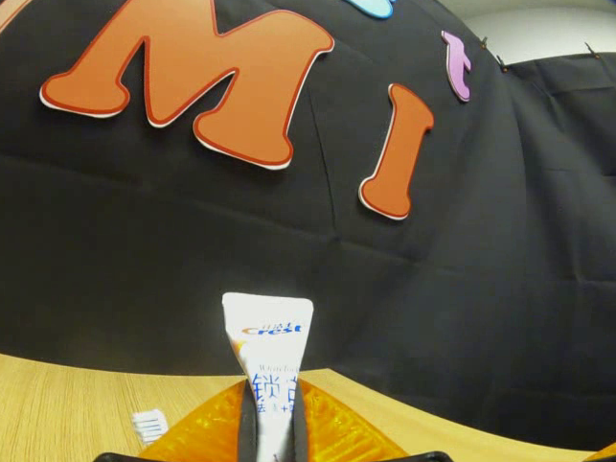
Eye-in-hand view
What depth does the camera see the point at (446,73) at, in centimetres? The depth is 70.5 centimetres.
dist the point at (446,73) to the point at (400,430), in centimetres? Looks like 96.7 centimetres.
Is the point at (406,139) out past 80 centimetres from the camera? No
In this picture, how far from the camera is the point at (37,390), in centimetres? About 23.0 centimetres.
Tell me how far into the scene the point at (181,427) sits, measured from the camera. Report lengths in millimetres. 82 millimetres or so.
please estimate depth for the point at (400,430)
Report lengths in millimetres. It's roughly 398 millimetres from the lens.
